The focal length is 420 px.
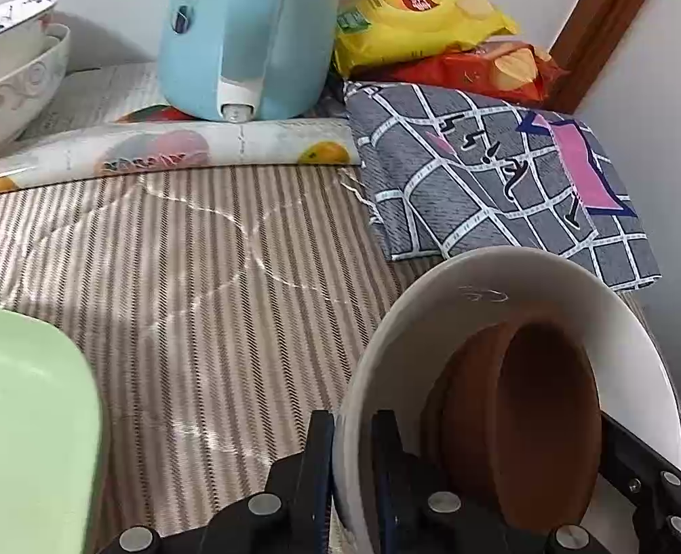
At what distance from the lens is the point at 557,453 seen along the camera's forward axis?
0.371 feet

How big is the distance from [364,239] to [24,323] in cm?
21.2

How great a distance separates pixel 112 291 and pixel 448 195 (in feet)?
0.67

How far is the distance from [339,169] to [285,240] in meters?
0.09

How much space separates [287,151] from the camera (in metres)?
0.29

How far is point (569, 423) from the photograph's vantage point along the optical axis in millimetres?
117

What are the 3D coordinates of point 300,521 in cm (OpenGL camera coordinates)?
(-0.8, -4.7, -7.1)

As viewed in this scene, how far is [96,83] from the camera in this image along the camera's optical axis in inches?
12.79

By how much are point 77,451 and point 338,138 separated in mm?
256

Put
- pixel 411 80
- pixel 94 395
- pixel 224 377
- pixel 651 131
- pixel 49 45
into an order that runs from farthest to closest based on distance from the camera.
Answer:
pixel 651 131 → pixel 411 80 → pixel 49 45 → pixel 224 377 → pixel 94 395

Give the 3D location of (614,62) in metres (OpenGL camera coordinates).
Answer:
(0.368, 0.306, -0.426)

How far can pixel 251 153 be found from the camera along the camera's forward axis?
278 millimetres

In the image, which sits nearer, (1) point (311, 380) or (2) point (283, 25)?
(1) point (311, 380)

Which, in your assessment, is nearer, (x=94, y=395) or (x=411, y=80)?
(x=94, y=395)

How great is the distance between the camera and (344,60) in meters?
0.34

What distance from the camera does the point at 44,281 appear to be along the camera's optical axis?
0.20 m

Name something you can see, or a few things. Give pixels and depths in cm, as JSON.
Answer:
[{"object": "white bowl", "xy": [548, 293], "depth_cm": 12.8}, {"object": "brown bowl", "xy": [534, 422], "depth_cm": 11.9}]

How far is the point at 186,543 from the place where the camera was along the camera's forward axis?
0.212ft
